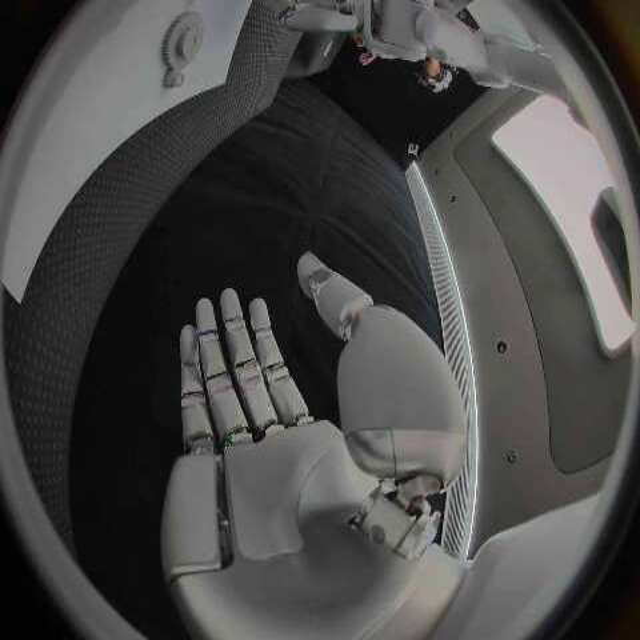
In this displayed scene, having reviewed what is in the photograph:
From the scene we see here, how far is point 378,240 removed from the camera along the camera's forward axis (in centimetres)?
120.8

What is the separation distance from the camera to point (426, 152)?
2.04 metres

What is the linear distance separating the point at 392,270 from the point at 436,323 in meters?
0.65

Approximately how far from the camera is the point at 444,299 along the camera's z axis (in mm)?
1439

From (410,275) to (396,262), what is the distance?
0.18 m

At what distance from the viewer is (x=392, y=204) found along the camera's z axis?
62.61 inches

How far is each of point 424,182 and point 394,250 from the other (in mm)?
1674

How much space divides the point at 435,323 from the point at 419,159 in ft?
7.76

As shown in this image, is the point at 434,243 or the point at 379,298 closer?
the point at 379,298

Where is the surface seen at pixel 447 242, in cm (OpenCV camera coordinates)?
(142.6, -66.0, 155.5)

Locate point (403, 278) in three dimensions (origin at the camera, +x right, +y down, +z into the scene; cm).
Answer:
(68.7, -25.2, 128.2)

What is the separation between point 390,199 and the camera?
1587 millimetres

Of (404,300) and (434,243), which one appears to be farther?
(434,243)

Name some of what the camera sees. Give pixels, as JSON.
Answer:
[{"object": "board", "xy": [95, 134]}]

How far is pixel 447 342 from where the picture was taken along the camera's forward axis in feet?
4.25

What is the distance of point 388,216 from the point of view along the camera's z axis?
56.85 inches

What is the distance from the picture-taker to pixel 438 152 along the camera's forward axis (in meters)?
1.79
